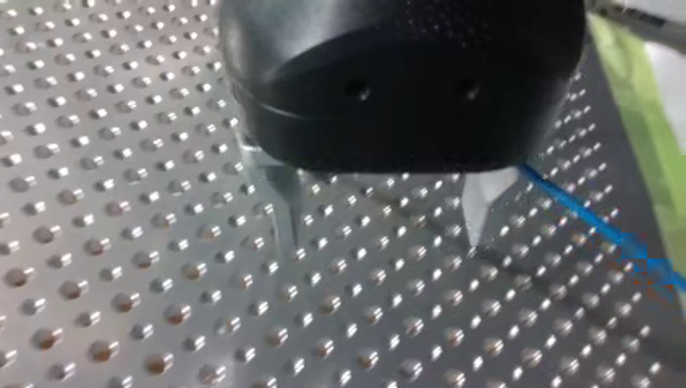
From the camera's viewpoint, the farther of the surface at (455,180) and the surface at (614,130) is the surface at (614,130).
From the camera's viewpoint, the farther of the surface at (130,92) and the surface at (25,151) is the surface at (130,92).
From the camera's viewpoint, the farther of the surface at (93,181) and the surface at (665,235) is the surface at (665,235).
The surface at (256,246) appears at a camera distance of 22 centimetres.
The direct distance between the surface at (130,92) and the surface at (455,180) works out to 18 centimetres.
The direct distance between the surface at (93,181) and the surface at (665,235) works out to 33 centimetres.
